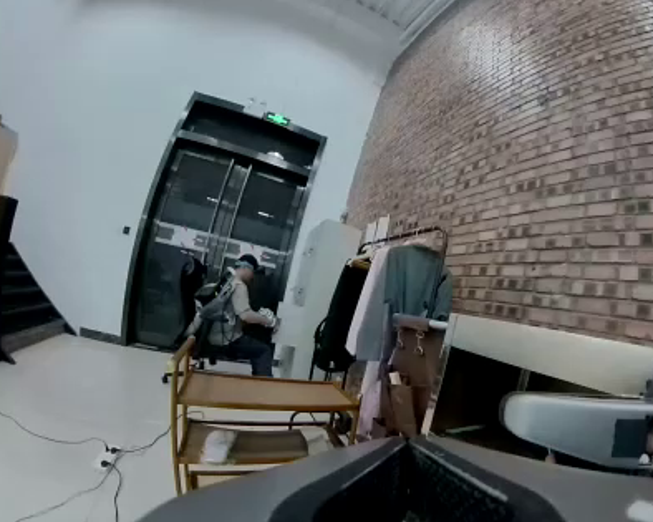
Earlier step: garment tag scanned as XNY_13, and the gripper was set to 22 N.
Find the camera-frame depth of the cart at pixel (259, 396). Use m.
approximately 0.8 m
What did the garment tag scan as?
XNY_13
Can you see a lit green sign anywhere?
Yes, above the doors.
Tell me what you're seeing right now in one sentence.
I see a tall room with a brick wall on the right, a rack of hanging clothes, a wooden two-tier cart, and a person in a cap sitting near dark glass double doors.
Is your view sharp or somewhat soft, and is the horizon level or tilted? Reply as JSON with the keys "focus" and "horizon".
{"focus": "somewhat soft", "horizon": "tilted"}
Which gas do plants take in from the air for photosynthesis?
Carbon dioxide
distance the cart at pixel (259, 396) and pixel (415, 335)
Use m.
approximately 0.6 m
